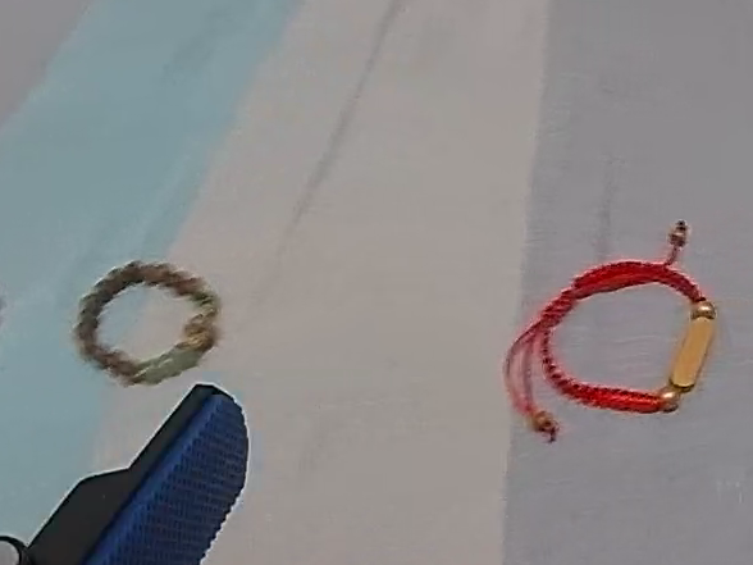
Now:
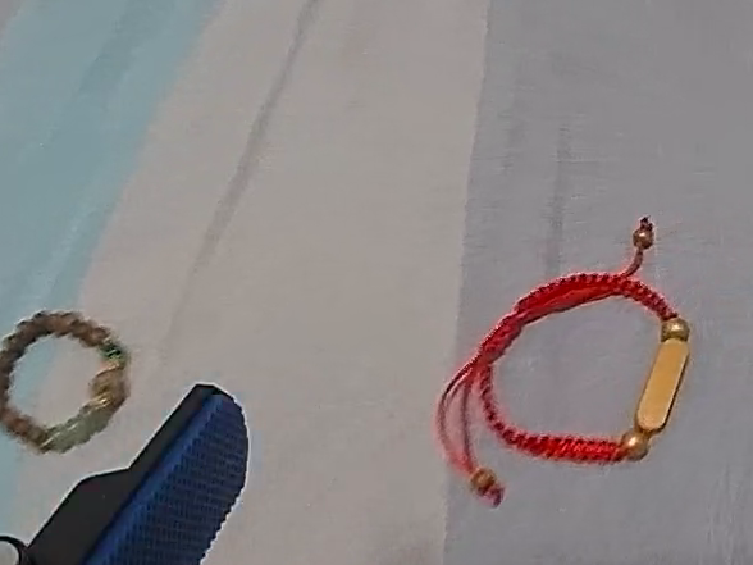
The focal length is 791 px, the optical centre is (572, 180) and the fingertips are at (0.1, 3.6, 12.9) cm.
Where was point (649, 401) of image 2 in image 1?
[681, 366]
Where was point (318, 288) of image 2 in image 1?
[398, 260]
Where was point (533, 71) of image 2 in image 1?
[585, 92]
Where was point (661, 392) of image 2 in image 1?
[691, 359]
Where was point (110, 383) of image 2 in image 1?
[203, 326]
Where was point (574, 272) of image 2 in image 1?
[621, 259]
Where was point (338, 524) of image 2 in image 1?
[412, 454]
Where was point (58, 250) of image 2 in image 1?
[147, 210]
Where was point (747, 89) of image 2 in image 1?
out of view
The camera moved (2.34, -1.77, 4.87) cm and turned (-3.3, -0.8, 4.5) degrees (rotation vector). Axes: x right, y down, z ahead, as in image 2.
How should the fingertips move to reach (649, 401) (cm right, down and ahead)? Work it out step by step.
In image 1: (681, 366)
Lens distortion: small
With the camera's turn undone = (681, 366) rotated by (3.3, 0.8, -4.5) degrees = (703, 309)
Disparity in y = 309 - 401 = -92 px
Pixels from centre = 309 - 180 = 129 px
Depth = (focal length * move down - pixels from centre * move ahead) / disparity = (791 * (-1.77) - 129 * 4.87) / (-92) = (-1400.07 - 628.23) / (-92) = -2028.3 / (-92) = 22.0 cm
Right of the camera: about 2.2 cm
Down from the camera: about 6.4 cm
Offset = (right, down, depth) - fingertips = (2.2, 6.4, 22.0) - (0.1, 3.6, 12.9) = (2.1, 2.8, 9.1) cm
If I closed now, would that point be between the fingertips? no
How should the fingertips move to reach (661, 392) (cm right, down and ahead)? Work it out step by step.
In image 1: (691, 359)
Lens distortion: small
With the camera's turn undone = (691, 359) rotated by (3.3, 0.8, -4.5) degrees = (713, 302)
Disparity in y = 302 - 392 = -90 px
Pixels from centre = 302 - 180 = 122 px
Depth = (focal length * move down - pixels from centre * move ahead) / disparity = (791 * (-1.77) - 122 * 4.87) / (-90) = (-1400.07 - 594.14) / (-90) = -1994.21 / (-90) = 22.2 cm
Right of the camera: about 2.5 cm
Down from the camera: about 6.1 cm
Offset = (right, down, depth) - fingertips = (2.5, 6.1, 22.2) - (0.1, 3.6, 12.9) = (2.4, 2.5, 9.3) cm
If I closed now, would that point be between the fingertips? no
